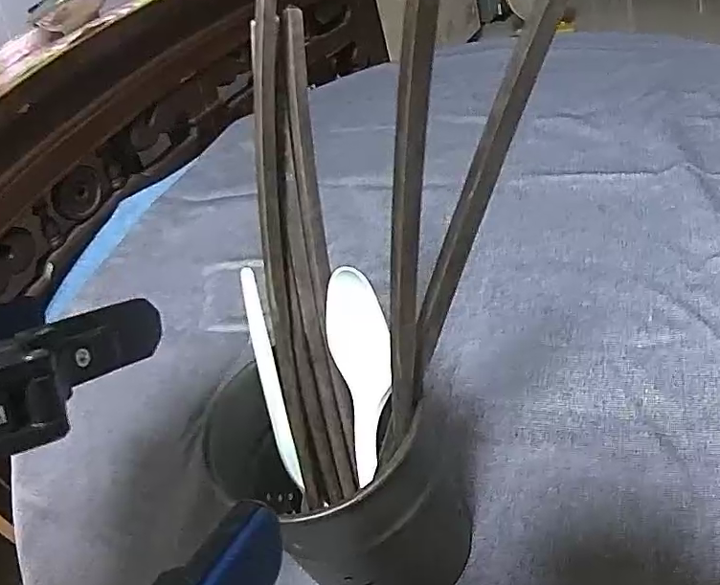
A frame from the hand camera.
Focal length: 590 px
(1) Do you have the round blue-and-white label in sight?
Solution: no
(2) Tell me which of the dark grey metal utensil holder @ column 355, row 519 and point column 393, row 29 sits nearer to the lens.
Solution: the dark grey metal utensil holder @ column 355, row 519
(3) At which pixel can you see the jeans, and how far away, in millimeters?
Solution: I'd need a view that shows the jeans, and this one doesn't.
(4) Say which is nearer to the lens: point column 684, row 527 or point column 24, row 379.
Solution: point column 24, row 379
